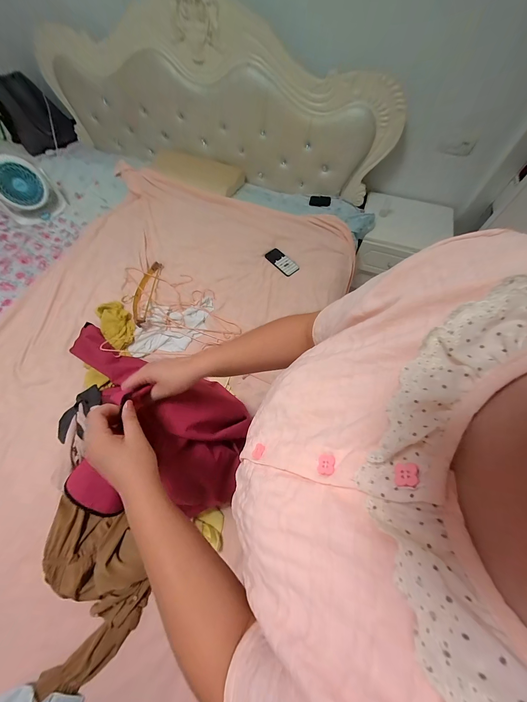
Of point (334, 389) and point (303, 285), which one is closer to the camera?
point (334, 389)

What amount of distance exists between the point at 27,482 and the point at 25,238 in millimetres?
972

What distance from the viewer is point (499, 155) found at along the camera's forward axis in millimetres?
1025

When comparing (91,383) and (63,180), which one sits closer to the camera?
(91,383)

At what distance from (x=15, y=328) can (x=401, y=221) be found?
1.710m

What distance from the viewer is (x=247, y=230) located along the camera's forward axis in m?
1.159

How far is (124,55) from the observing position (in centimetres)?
108.8

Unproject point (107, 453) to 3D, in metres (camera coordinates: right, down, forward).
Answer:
(-0.176, 0.116, 0.291)

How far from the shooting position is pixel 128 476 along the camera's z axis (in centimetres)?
29.4

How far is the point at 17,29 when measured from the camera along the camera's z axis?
1.099 metres

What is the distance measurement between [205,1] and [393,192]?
3.357ft

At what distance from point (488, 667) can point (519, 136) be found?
5.040 feet

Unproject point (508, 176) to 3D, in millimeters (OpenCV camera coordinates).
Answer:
(1030, -733, 1082)

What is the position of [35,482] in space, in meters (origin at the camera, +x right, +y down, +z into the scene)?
(-0.647, 0.374, 0.732)

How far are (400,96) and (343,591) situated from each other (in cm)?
137.4

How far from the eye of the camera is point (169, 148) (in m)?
1.295

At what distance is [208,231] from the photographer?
3.713 feet

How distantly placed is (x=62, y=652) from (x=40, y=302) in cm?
98.5

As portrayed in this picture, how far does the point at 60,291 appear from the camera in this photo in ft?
3.086

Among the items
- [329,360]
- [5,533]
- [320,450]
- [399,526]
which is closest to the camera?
[399,526]

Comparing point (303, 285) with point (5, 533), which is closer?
point (5, 533)

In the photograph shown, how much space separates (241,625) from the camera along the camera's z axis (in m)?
0.247

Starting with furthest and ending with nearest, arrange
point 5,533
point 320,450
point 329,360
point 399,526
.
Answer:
1. point 5,533
2. point 329,360
3. point 320,450
4. point 399,526
